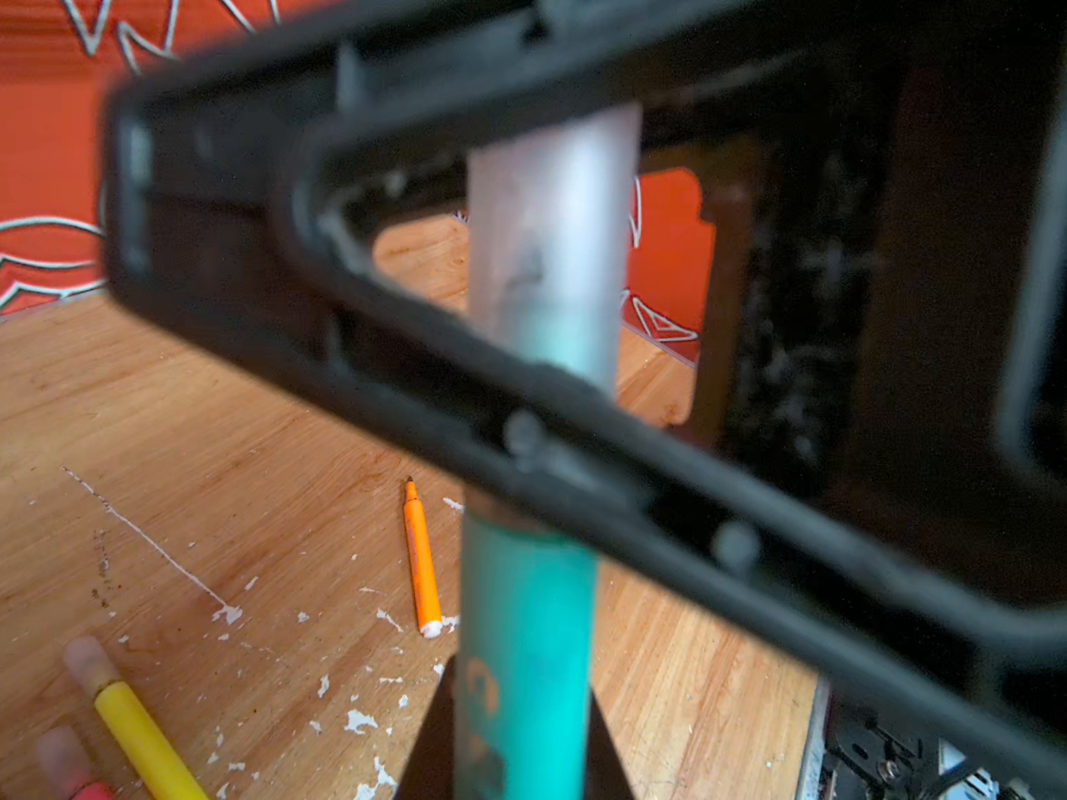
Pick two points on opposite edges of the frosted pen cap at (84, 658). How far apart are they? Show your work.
Physical size ~ 3.4 cm
Edges: (72, 640), (104, 687)
Size in the image = sqrt((104 - 72)**2 + (687 - 640)**2) = 57 px
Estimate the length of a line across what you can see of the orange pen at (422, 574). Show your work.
Physical size ~ 12.1 cm
Edges: (407, 477), (432, 637)
Size in the image = sqrt((432 - 407)**2 + (637 - 477)**2) = 162 px
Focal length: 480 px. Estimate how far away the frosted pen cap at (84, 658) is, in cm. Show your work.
Depth = focal length * physical size / size in the image = 480 * 3.4 / 57 = 28.6 cm
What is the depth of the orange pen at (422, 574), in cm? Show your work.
Depth = focal length * physical size / size in the image = 480 * 12.1 / 162 = 35.9 cm
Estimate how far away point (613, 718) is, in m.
0.32
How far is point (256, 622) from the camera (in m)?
0.31
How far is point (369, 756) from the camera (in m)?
0.28
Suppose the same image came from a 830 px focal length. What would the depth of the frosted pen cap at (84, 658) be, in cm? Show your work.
Depth = focal length * physical size / size in the image = 830 * 3.4 / 57 = 49.5 cm
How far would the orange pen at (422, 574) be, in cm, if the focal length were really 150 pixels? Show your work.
Depth = focal length * physical size / size in the image = 150 * 12.1 / 162 = 11.2 cm
